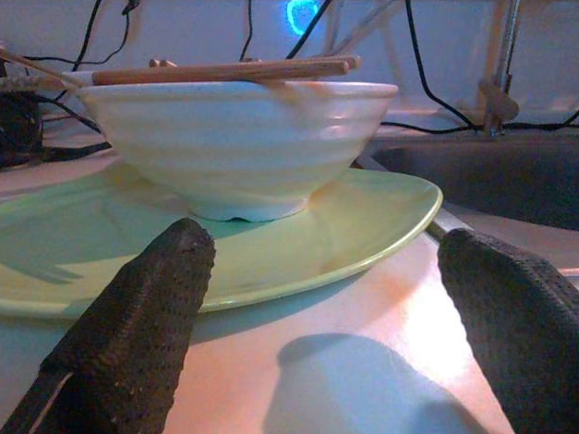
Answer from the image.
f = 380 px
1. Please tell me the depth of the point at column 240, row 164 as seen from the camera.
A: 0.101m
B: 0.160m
B: 0.160m
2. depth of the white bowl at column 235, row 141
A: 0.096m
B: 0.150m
B: 0.150m
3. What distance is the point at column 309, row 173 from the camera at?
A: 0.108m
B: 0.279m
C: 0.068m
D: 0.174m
D: 0.174m
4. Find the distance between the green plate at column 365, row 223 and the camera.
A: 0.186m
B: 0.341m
A: 0.186m
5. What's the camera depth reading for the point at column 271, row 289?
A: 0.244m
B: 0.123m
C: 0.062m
B: 0.123m
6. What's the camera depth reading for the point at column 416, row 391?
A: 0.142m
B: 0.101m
B: 0.101m
